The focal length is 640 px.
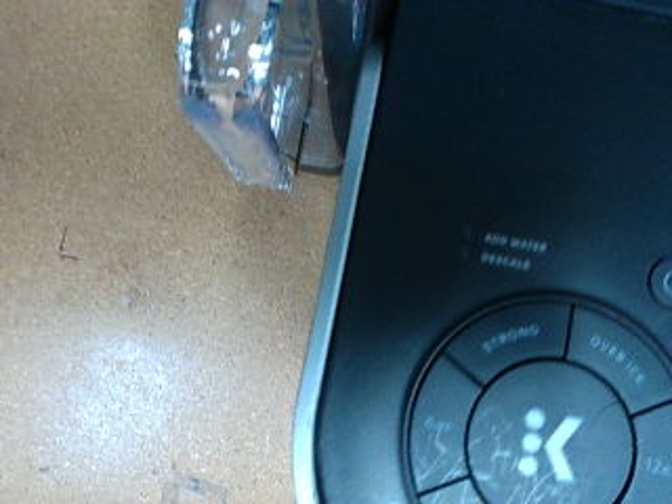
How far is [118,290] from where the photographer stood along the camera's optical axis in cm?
45.9

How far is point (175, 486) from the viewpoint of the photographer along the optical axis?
449 mm

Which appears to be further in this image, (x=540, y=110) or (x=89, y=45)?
(x=89, y=45)

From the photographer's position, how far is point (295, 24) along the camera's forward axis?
21.4cm

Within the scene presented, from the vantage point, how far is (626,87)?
0.524 ft

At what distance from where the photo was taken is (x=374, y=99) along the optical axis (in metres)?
0.160

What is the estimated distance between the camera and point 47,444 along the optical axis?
1.476ft

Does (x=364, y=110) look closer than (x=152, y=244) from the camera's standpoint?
Yes

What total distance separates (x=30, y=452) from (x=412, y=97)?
0.414 metres

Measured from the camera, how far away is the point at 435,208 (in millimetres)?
156

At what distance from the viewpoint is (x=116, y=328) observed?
457mm

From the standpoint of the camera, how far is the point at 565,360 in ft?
0.498

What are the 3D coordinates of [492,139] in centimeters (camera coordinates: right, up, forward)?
(3.6, 2.7, 15.8)

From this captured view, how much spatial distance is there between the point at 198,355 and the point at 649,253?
35.7 cm

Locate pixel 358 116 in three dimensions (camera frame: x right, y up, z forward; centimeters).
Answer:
(0.3, 3.3, 15.9)

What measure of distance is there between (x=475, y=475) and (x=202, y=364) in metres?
0.335

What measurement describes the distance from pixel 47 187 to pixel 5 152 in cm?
4.1

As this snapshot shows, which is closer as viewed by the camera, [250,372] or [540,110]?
[540,110]

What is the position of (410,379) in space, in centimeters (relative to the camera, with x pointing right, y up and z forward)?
(1.5, -3.0, 15.2)

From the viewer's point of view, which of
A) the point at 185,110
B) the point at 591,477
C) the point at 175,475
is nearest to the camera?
the point at 591,477

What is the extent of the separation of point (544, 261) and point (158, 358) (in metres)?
0.358

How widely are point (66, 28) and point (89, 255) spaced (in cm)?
16.8

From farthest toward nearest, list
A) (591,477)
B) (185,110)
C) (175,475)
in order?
(175,475), (185,110), (591,477)
